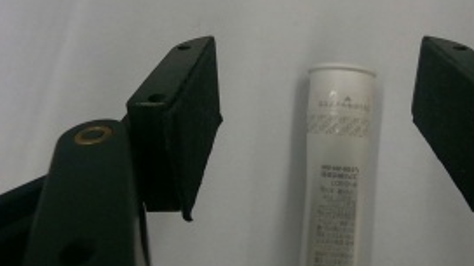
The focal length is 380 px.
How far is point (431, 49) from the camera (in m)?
0.099
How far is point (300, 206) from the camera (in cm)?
15.2
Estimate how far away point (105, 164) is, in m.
0.065
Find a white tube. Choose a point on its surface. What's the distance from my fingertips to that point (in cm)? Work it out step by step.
Where the fingertips would meet: pixel (307, 65), depth ≈ 10.8 cm
White tube: pixel (340, 178), depth ≈ 13.4 cm
Forward = object depth − fingertip depth = 13.4 − 10.8 = 2.6 cm
Right of the fingertips ≈ 1.3 cm
Down from the fingertips ≈ 3.9 cm
Straight-line distance = √(forward² + right² + down²) = √(2.6² + 1.3² + 3.9²) = 4.9 cm
